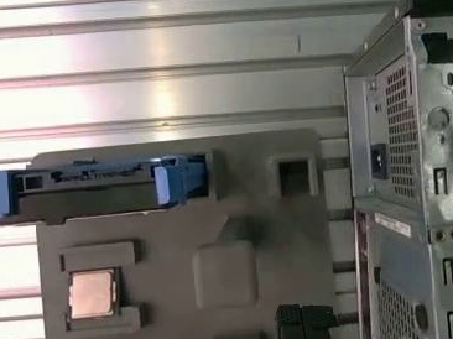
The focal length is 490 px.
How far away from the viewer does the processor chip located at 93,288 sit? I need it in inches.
Approx. 14.0 inches.

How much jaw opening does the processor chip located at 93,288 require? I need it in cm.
Approx. 3.3 centimeters.

